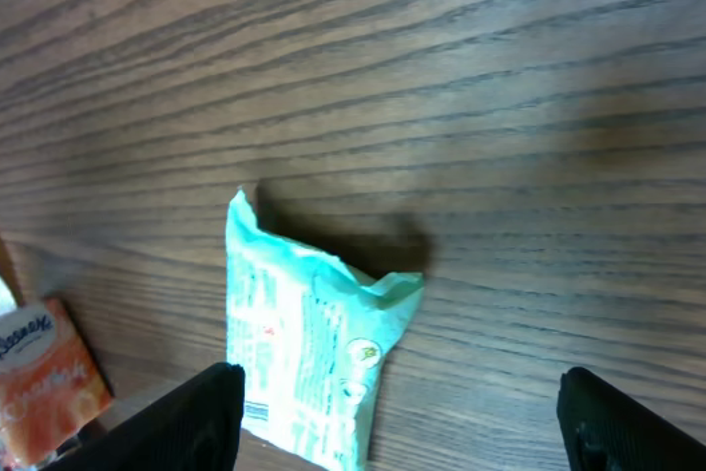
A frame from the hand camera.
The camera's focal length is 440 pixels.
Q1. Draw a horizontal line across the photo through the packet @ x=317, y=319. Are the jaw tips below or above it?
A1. Below

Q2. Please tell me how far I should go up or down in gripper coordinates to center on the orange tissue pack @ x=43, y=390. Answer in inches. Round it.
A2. Down: 4 inches

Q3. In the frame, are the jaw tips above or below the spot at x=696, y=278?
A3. Below

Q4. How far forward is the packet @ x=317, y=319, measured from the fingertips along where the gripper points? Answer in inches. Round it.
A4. 2 inches

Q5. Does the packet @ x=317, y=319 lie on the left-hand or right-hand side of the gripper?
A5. Left

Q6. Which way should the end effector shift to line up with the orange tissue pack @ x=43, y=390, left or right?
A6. Left

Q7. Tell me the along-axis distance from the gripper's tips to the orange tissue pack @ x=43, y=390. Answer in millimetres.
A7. 103 millimetres

